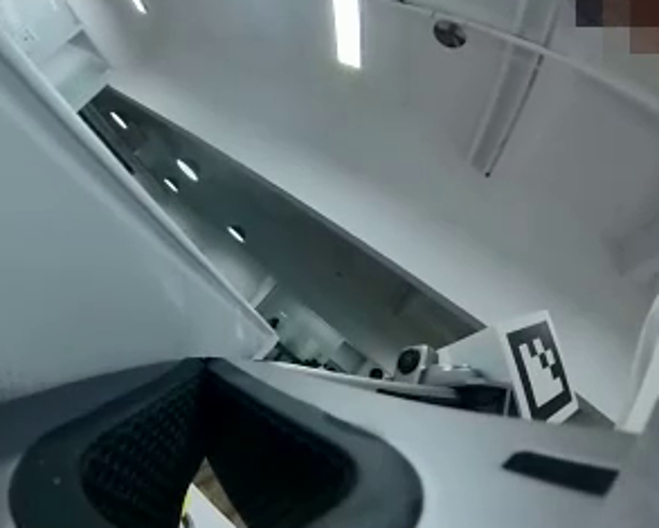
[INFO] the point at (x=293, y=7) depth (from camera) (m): 3.0
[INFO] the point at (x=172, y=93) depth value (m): 3.8
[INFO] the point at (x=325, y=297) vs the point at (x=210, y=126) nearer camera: point at (x=210, y=126)
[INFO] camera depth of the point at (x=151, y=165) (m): 5.1
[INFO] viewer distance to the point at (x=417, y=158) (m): 3.5
